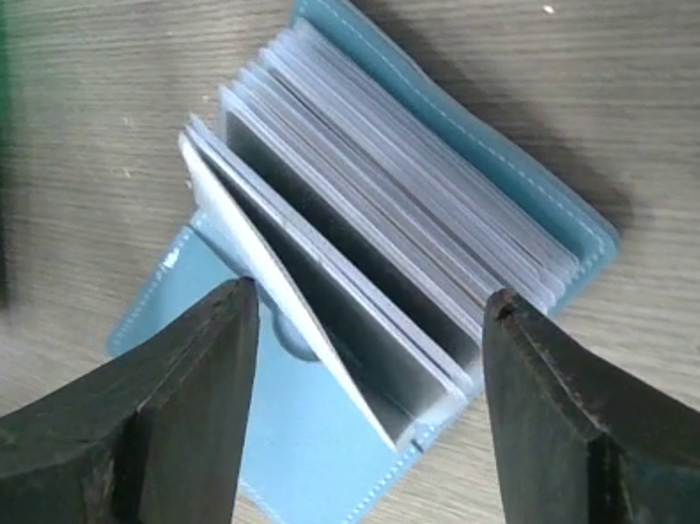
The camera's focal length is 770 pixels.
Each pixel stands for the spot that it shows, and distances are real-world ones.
Q: How far do you reckon the spot at pixel <245, 6> is from the spot at pixel <451, 321>? A rough figure will do.
A: ~4in
Q: How far do you reckon the spot at pixel <245, 169> is from the spot at pixel <642, 284>? A rough figure will do.
A: ~4in
Q: How far do you reckon the spot at pixel <358, 183> is from the spot at pixel <133, 30>? A rough figure will do.
A: ~5in
Q: the spot at pixel <245, 169> vs the spot at pixel <133, 30>, which is further away
A: the spot at pixel <133, 30>
Q: The spot at pixel <451, 321> and the spot at pixel <87, 454>: which one is nearer to the camera?
A: the spot at pixel <87, 454>
Q: camera to the spot at pixel <642, 284> distance pls
A rough figure will do.
A: ~7in
